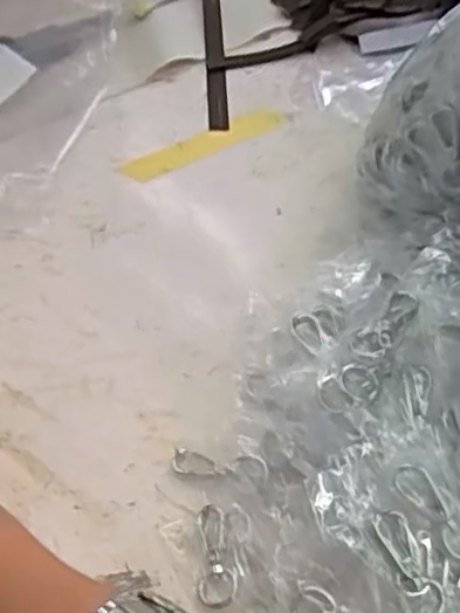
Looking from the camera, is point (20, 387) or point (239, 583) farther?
point (20, 387)

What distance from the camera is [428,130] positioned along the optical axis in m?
0.475

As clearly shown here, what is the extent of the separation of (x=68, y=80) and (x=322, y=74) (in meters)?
0.201

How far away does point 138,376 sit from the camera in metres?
0.451

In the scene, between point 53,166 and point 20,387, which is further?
point 53,166

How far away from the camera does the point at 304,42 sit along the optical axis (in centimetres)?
67.5

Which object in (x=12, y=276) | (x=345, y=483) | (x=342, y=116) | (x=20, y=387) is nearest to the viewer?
(x=345, y=483)

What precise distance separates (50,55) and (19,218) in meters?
0.185

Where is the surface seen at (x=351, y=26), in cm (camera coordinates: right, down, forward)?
(10.0, -22.1, 65.7)

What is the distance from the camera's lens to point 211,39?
2.138 ft

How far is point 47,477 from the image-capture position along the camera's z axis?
39.8cm

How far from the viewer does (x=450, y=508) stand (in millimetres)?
344

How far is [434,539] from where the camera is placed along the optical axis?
1.129 feet

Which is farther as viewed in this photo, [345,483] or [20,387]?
[20,387]

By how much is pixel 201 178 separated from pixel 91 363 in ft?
0.607

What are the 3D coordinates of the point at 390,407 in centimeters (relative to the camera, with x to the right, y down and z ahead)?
(8.2, 5.3, 36.8)

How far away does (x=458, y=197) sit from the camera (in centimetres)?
49.4

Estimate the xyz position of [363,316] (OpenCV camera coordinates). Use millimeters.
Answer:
(74, 8, 412)

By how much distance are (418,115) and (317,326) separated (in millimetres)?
151

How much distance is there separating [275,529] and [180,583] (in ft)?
0.191

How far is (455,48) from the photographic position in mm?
469

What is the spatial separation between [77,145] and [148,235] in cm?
9.1

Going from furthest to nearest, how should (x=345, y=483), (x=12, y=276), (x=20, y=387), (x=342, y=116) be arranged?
(x=342, y=116) → (x=12, y=276) → (x=20, y=387) → (x=345, y=483)
